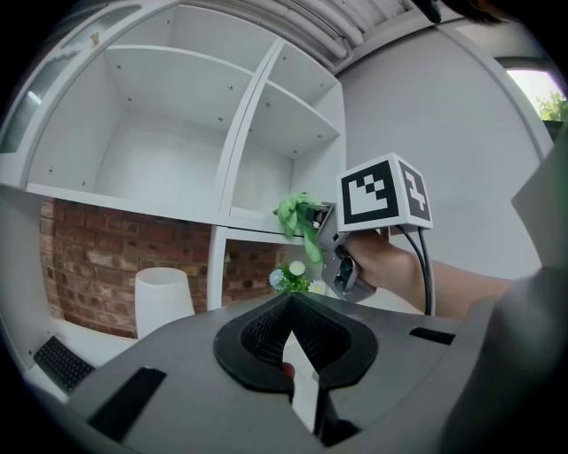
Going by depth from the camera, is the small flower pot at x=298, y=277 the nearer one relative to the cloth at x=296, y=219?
No
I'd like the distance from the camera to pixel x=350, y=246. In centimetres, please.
Approximately 15.6 centimetres
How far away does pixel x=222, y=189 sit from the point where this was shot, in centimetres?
Approximately 18.5 centimetres
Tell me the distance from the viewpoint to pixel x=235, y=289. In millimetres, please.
Approximately 477 millimetres
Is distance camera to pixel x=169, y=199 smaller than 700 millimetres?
Yes
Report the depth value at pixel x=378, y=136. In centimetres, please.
Approximately 54.6 centimetres
